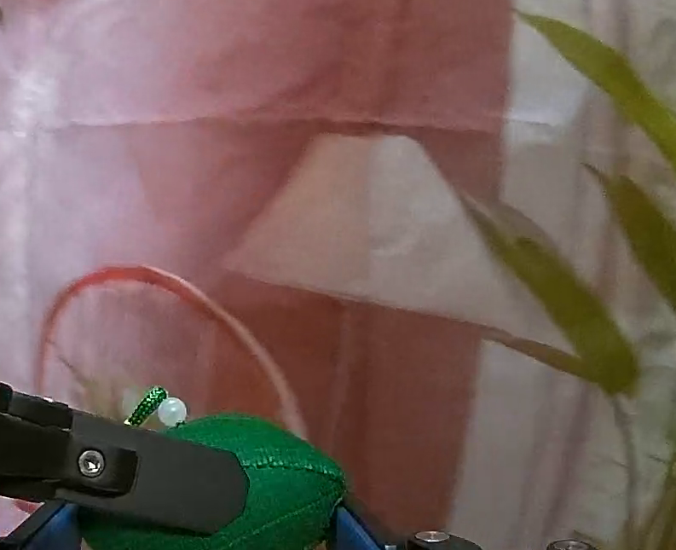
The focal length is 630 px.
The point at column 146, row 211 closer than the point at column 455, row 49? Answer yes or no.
no

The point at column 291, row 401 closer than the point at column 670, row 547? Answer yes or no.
no

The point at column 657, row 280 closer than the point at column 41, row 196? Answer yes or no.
yes

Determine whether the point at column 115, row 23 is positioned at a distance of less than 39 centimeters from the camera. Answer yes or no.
no

